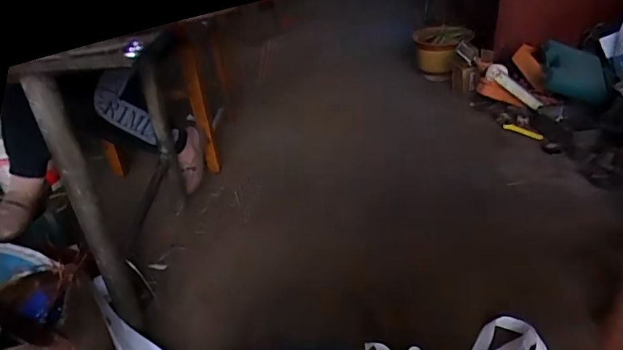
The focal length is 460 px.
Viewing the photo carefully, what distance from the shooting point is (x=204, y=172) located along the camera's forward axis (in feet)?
4.856

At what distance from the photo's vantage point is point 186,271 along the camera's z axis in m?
1.213

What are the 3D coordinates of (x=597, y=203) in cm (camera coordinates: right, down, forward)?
(75.5, 7.5, 120.3)

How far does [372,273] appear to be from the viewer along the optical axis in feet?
3.786

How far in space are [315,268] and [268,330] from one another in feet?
0.738

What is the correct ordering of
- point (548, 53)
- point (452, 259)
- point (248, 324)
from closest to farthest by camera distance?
point (452, 259) < point (248, 324) < point (548, 53)

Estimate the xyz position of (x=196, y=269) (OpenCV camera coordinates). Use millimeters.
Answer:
(-307, 252, 1215)

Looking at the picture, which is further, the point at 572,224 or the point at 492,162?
the point at 492,162

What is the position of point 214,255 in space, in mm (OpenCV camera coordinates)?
(-257, 214, 1204)

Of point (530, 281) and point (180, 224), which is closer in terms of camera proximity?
point (530, 281)

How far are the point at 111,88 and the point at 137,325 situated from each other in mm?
584

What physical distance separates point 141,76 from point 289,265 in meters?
0.631

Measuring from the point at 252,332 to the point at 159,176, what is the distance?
53.2cm

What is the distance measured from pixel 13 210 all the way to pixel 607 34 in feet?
5.702

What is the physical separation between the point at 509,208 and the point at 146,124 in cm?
101.2

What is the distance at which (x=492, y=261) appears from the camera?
43.43 inches

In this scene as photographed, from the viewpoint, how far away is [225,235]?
1189 millimetres

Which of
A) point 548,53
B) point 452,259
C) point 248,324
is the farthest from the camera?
point 548,53

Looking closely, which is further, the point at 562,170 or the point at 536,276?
the point at 562,170

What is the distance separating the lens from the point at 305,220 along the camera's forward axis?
1.546 metres

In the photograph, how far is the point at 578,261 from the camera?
1097 millimetres

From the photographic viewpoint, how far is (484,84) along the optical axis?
5.005 feet

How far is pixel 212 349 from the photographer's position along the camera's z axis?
1231 millimetres
